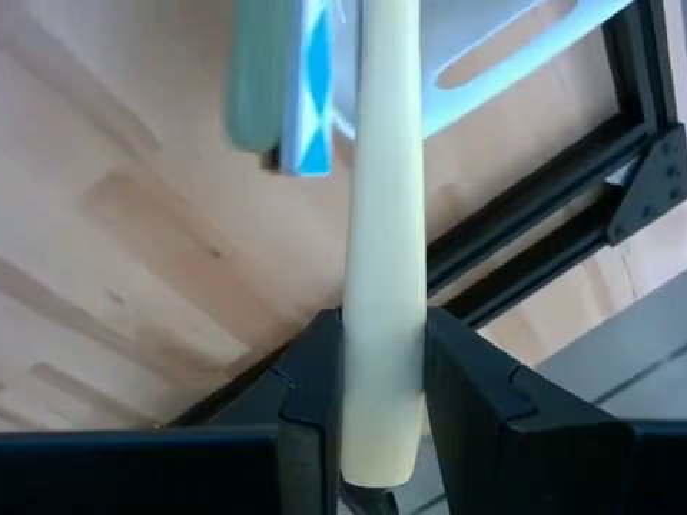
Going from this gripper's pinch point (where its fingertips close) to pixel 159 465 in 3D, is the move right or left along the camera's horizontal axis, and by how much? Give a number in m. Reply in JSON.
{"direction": "left", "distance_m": 0.024}

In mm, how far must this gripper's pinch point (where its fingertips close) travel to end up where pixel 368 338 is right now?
15

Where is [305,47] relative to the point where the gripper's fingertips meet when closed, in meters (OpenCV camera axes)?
(-0.022, -0.081, 0.031)

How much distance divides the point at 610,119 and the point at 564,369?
199.8cm

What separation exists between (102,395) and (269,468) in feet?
0.999

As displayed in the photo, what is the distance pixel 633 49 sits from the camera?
23.8 centimetres

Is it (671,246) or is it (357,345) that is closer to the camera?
(357,345)

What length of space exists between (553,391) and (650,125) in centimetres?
26.2

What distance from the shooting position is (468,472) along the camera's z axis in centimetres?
7.8

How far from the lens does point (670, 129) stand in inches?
10.47

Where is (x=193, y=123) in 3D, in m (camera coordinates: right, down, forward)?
(-0.070, -0.062, 0.216)

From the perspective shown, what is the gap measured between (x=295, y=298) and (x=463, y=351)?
21.3 cm

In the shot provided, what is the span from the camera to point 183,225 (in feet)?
0.799

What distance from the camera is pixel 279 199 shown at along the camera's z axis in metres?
0.249

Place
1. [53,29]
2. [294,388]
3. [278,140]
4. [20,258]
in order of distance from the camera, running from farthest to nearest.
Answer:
[20,258], [53,29], [278,140], [294,388]

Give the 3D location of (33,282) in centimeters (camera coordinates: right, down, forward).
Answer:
(-16.0, 1.3, 23.9)

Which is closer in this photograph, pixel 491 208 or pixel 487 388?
pixel 487 388

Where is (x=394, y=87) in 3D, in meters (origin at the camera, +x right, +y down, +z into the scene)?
(0.011, -0.035, 0.096)

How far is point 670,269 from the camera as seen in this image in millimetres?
370

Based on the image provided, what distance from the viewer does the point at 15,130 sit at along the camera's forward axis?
19.8 cm

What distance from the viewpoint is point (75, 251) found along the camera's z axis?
9.26 inches

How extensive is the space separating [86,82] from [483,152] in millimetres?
202

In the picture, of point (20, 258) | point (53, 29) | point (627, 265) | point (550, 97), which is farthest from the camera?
point (627, 265)

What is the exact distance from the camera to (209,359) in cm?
29.9

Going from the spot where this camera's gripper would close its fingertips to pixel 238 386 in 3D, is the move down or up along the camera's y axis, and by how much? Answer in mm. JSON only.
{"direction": "down", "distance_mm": 71}

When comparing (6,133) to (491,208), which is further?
(491,208)

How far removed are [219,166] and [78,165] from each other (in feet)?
0.208
